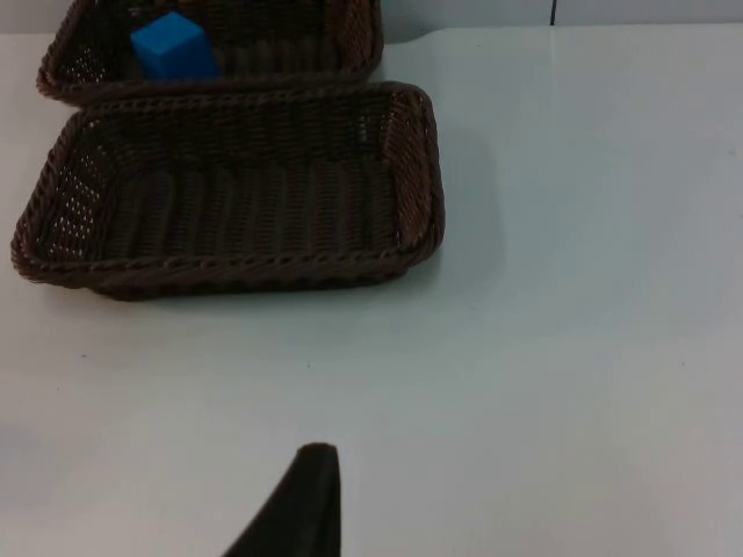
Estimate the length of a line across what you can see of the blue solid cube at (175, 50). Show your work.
Real span ~ 6.3 cm
Edges: (141, 63), (208, 39)
Span in pixels = sqrt((208 - 141)**2 + (63 - 39)**2) = 71 px
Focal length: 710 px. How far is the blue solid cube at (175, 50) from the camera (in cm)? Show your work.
Distance from the camera = focal length * real span / span in pixels = 710 * 6.3 / 71 = 63.0 cm
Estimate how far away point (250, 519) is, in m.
0.405
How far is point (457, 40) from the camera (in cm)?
71.2
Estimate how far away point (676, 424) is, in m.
0.421
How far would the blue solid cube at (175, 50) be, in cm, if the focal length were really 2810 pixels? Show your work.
Distance from the camera = focal length * real span / span in pixels = 2810 * 6.3 / 71 = 249.3 cm
